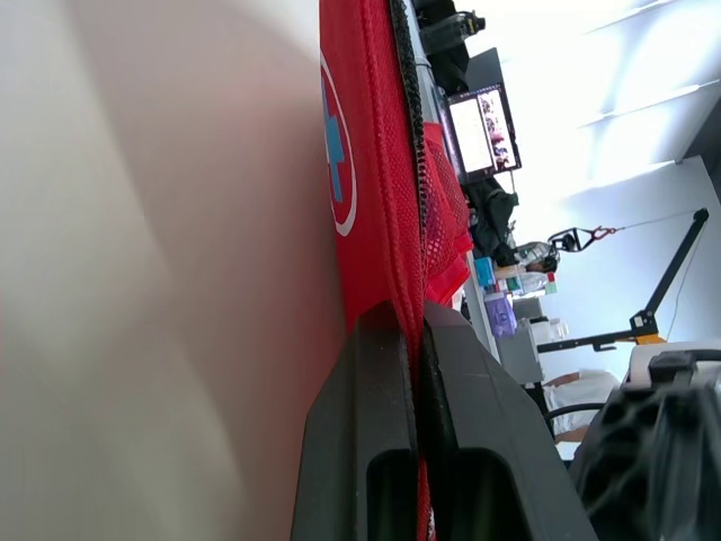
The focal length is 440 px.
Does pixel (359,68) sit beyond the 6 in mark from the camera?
No.

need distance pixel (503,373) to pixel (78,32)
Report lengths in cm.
Approximately 11 cm.

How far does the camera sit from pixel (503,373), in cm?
Roughly 7 cm from the viewpoint.

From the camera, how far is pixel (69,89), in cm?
Depth: 9 cm.

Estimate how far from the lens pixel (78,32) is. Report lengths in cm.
Its depth is about 10 cm.

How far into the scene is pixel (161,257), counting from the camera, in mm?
99 mm, roughly.

